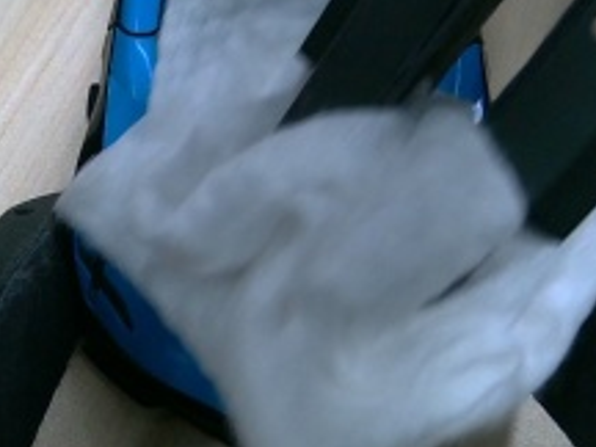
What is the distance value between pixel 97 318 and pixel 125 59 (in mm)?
37

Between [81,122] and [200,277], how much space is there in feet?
0.223

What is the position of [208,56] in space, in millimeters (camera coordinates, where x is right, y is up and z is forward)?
(-12, 23, 81)

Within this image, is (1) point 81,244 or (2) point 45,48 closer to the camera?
(1) point 81,244

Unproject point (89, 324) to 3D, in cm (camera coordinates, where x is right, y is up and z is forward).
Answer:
(-3.1, -1.5, 8.7)

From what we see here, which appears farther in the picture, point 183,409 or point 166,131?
point 183,409

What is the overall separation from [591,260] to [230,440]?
6.0 centimetres

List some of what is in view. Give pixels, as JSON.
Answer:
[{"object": "white wet wipe", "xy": [335, 260]}]

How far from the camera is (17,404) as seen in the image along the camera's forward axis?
0.223ft

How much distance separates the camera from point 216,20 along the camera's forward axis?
82mm

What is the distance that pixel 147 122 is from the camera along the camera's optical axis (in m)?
0.075

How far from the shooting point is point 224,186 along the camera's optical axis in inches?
2.37

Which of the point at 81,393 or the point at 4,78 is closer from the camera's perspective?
the point at 81,393

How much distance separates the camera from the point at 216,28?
0.082 m

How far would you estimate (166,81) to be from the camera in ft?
0.267

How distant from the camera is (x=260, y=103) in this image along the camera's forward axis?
0.236ft

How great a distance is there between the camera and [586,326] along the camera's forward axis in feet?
0.234

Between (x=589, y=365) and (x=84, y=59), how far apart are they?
0.348 ft
